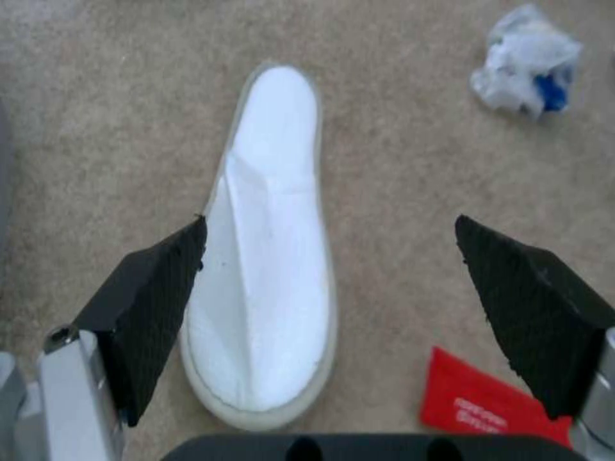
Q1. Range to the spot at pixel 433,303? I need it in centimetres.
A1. 24.1 cm

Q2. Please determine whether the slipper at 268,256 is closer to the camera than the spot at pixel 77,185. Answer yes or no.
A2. yes

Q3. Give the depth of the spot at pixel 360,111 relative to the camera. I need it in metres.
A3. 0.340 m

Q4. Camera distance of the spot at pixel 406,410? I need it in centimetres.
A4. 20.2 cm

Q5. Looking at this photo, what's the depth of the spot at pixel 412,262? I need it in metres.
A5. 0.256 m

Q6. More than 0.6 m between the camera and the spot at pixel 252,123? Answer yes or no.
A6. no

